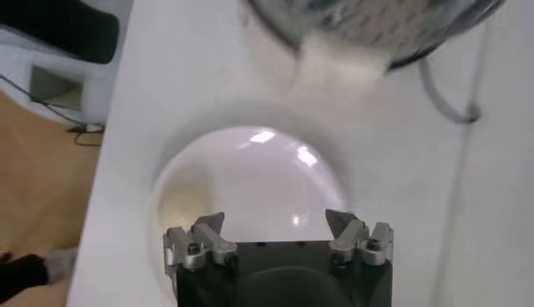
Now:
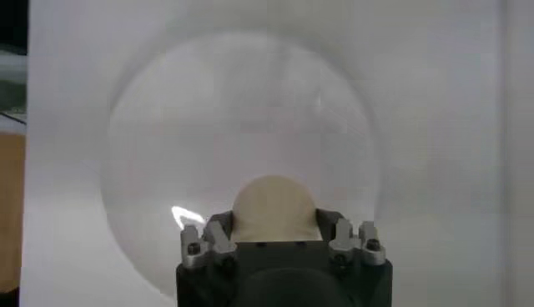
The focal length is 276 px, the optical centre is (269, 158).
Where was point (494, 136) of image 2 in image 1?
[440, 233]
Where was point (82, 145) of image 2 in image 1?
[134, 185]
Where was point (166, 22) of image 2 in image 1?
[213, 104]
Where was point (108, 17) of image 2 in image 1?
[171, 94]
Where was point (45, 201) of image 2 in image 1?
[100, 220]
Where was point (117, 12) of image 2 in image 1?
[178, 91]
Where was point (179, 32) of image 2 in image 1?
[221, 114]
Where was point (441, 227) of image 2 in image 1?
hidden
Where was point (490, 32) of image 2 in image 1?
[453, 153]
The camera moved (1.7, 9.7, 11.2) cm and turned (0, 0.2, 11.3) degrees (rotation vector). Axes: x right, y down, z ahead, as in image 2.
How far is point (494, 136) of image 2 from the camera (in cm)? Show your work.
In image 1: (440, 233)
Lens distortion: small
With the camera's turn undone = (440, 233) rotated by (0, -0.2, -11.3) degrees = (450, 198)
Parallax in y = 198 - 136 = 62 px
Pixels from centre = 198 - 158 = 40 px
Depth = (focal length * move down - pixels from centre * move ahead) / parallax = (276 * 9.7 - 40 * 11.2) / 62 = (2677.2 - 448) / 62 = 2229.2 / 62 = 36.0 cm
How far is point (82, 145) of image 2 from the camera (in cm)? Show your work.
In image 1: (134, 185)
Lens distortion: small
With the camera's turn undone = (134, 185) rotated by (0, -0.2, -11.3) degrees = (141, 211)
Parallax in y = 211 - 145 = 66 px
Pixels from centre = 211 - 158 = 53 px
Depth = (focal length * move down - pixels from centre * move ahead) / parallax = (276 * 9.7 - 53 * 11.2) / 66 = (2677.2 - 593.6) / 66 = 2083.6 / 66 = 31.6 cm
